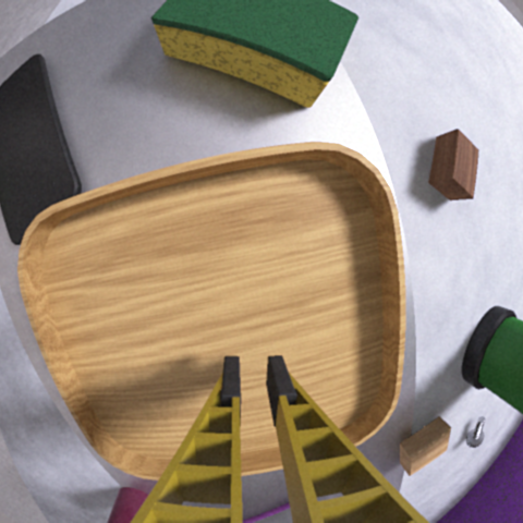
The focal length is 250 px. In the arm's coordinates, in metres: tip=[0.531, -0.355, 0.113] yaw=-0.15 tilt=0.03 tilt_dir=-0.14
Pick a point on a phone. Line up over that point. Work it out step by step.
Phone: pixel (27, 147)
Going straight down, the gripper lands at: (249, 350)
Error right in the picture ~ -0.155 m
Error up in the picture ~ 0.136 m
Picture right, in the arm's axes = (cos(yaw), sin(yaw)) = (cos(-0.15), sin(-0.15)) = (0.989, -0.149)
Picture up, in the arm's axes = (-sin(yaw), cos(yaw)) = (0.149, 0.989)
Move = error right * picture right + error up * picture up = -0.155 * (0.989, -0.149) + 0.136 * (0.149, 0.989) = (-0.133, 0.158) m
New position = tip + move = (0.531, -0.355) + (-0.133, 0.158) = (0.398, -0.197) m
Length of the move = sqrt((-0.133)**2 + 0.158**2) = 0.207 m
Lined up to begin with (within 0.02 m)? 0.207 >= 0.02, so no
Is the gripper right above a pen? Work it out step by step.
Pen: pixel (267, 513)
Going straight down, the gripper lands at: (249, 350)
Error right in the picture ~ 0.028 m
Error up in the picture ~ -0.221 m
Picture right, in the arm's axes = (cos(yaw), sin(yaw)) = (cos(-0.15), sin(-0.15)) = (0.989, -0.149)
Picture up, in the arm's axes = (-sin(yaw), cos(yaw)) = (0.149, 0.989)
Move = error right * picture right + error up * picture up = 0.028 * (0.989, -0.149) + (-0.221) * (0.149, 0.989) = (-0.005, -0.223) m
New position = tip + move = (0.531, -0.355) + (-0.005, -0.223) = (0.526, -0.578) m
Length of the move = sqrt((-0.005)**2 + (-0.223)**2) = 0.223 m
Lined up (within 0.02 m)? 0.223 >= 0.02, so no
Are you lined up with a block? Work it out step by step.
Block: pixel (454, 166)
Going straight down, the gripper lands at: (249, 350)
Error right in the picture ~ 0.138 m
Error up in the picture ~ 0.123 m
Picture right, in the arm's axes = (cos(yaw), sin(yaw)) = (cos(-0.15), sin(-0.15)) = (0.989, -0.149)
Picture up, in the arm's axes = (-sin(yaw), cos(yaw)) = (0.149, 0.989)
Move = error right * picture right + error up * picture up = 0.138 * (0.989, -0.149) + 0.123 * (0.149, 0.989) = (0.155, 0.101) m
New position = tip + move = (0.531, -0.355) + (0.155, 0.101) = (0.686, -0.254) m
Length of the move = sqrt(0.155**2 + 0.101**2) = 0.185 m
Lined up (within 0.02 m)? 0.185 >= 0.02, so no
